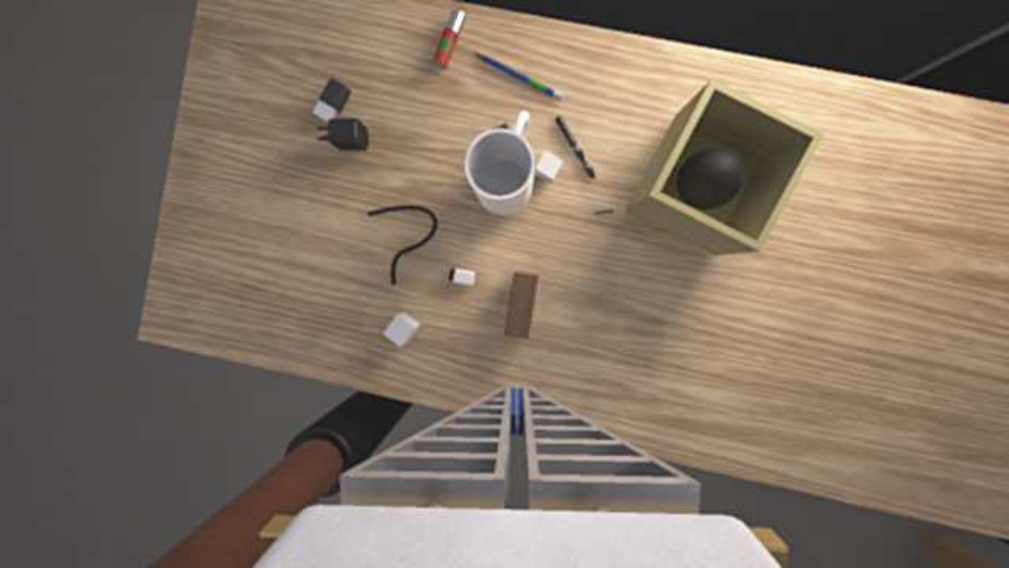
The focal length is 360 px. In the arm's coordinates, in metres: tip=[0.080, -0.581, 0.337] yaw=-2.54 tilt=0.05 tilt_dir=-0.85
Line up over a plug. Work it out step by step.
Plug: at (461, 276)
Spot straight below the gripper: (518, 321)
Error right in the image ~ -0.071 m
Error up in the image ~ 0.051 m
Image right, in the arm's axes = (cos(yaw), sin(yaw)) = (cos(-2.54), sin(-2.54)) = (-0.824, -0.566)
Image up, in the arm's axes = (-sin(yaw), cos(yaw)) = (0.566, -0.824)
Move = error right * image right + error up * image up = -0.071 * (-0.824, -0.566) + 0.051 * (0.566, -0.824) = (0.087, -0.002) m
Target = tip + move = (0.080, -0.581) + (0.087, -0.002) = (0.167, -0.583) m
Distance to move = sqrt(0.087**2 + (-0.002)**2) = 0.087 m
Lined up before the move (within 0.02 m)? 0.087 >= 0.02, so no
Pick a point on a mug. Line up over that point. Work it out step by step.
Mug: at (502, 168)
Spot straight below the gripper: (518, 321)
Error right in the image ~ -0.020 m
Error up in the image ~ 0.186 m
Image right, in the arm's axes = (cos(yaw), sin(yaw)) = (cos(-2.54), sin(-2.54)) = (-0.824, -0.566)
Image up, in the arm's axes = (-sin(yaw), cos(yaw)) = (0.566, -0.824)
Move = error right * image right + error up * image up = -0.020 * (-0.824, -0.566) + 0.186 * (0.566, -0.824) = (0.122, -0.142) m
Target = tip + move = (0.080, -0.581) + (0.122, -0.142) = (0.202, -0.723) m
Distance to move = sqrt(0.122**2 + (-0.142)**2) = 0.187 m
Lined up before the move (within 0.02 m)? 0.187 >= 0.02, so no
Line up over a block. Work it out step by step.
Block: at (521, 305)
Spot straight below the gripper: (518, 321)
Error right in the image ~ 0.003 m
Error up in the image ~ 0.019 m
Image right, in the arm's axes = (cos(yaw), sin(yaw)) = (cos(-2.54), sin(-2.54)) = (-0.824, -0.566)
Image up, in the arm's axes = (-sin(yaw), cos(yaw)) = (0.566, -0.824)
Move = error right * image right + error up * image up = 0.003 * (-0.824, -0.566) + 0.019 * (0.566, -0.824) = (0.008, -0.017) m
Target = tip + move = (0.080, -0.581) + (0.008, -0.017) = (0.088, -0.598) m
Distance to move = sqrt(0.008**2 + (-0.017)**2) = 0.019 m
Lined up before the move (within 0.02 m)? 0.019 < 0.02, so yes
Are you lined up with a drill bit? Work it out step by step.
Drill bit: at (574, 144)
Spot straight below the gripper: (518, 321)
Error right in the image ~ 0.069 m
Error up in the image ~ 0.211 m
Image right, in the arm's axes = (cos(yaw), sin(yaw)) = (cos(-2.54), sin(-2.54)) = (-0.824, -0.566)
Image up, in the arm's axes = (-sin(yaw), cos(yaw)) = (0.566, -0.824)
Move = error right * image right + error up * image up = 0.069 * (-0.824, -0.566) + 0.211 * (0.566, -0.824) = (0.063, -0.213) m
Target = tip + move = (0.080, -0.581) + (0.063, -0.213) = (0.143, -0.794) m
Distance to move = sqrt(0.063**2 + (-0.213)**2) = 0.222 m
Lined up (within 0.02 m)? 0.222 >= 0.02, so no
